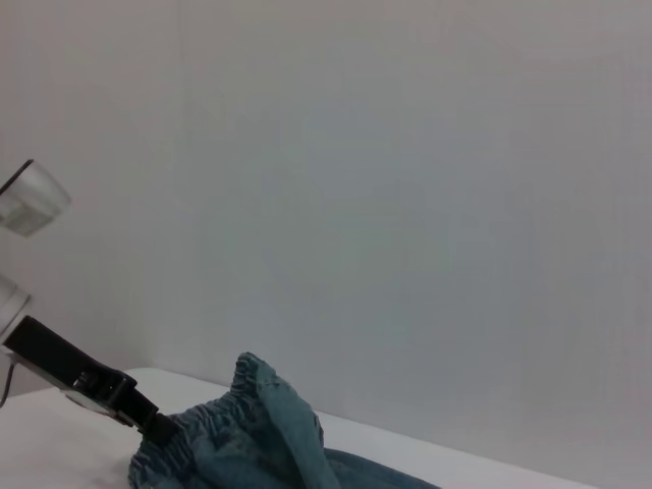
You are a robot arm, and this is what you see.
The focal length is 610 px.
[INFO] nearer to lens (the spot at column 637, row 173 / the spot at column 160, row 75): The spot at column 637, row 173.
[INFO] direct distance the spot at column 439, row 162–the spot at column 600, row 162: 133 mm.
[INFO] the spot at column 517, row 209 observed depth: 481 mm.
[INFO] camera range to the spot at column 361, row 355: 614 mm.
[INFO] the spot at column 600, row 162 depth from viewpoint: 433 mm.
